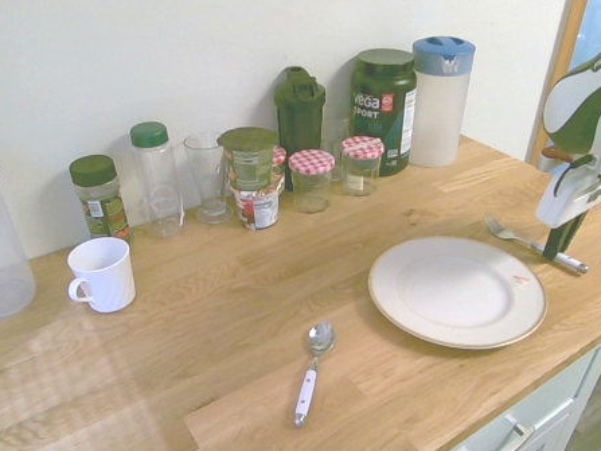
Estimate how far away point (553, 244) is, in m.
0.836
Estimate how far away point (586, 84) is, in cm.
57.4
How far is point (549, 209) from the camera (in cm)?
73.2
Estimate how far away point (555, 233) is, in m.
0.822
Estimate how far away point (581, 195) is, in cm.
74.5
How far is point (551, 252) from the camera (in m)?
0.846
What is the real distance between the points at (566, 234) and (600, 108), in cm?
28.8
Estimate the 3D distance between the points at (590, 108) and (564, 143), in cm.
5.6
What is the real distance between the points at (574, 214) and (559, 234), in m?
0.061
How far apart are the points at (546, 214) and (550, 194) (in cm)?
2.9
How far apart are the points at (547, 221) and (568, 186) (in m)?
0.055
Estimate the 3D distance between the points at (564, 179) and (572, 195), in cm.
2.7
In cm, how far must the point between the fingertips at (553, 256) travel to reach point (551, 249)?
2.5
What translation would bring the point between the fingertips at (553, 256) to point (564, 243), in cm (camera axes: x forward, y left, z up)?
-3.8, 0.1, 2.0
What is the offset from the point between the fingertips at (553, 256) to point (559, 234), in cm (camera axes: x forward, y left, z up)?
-4.6, 1.1, 3.2
